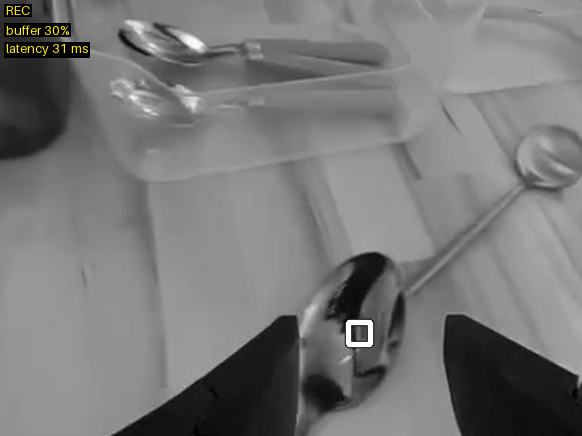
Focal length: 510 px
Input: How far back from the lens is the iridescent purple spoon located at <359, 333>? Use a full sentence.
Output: The iridescent purple spoon located at <359, 333> has a depth from the camera of 198mm.
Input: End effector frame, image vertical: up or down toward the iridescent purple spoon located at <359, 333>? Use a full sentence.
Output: In image space, the end effector points at the iridescent purple spoon located at <359, 333> after moving down.
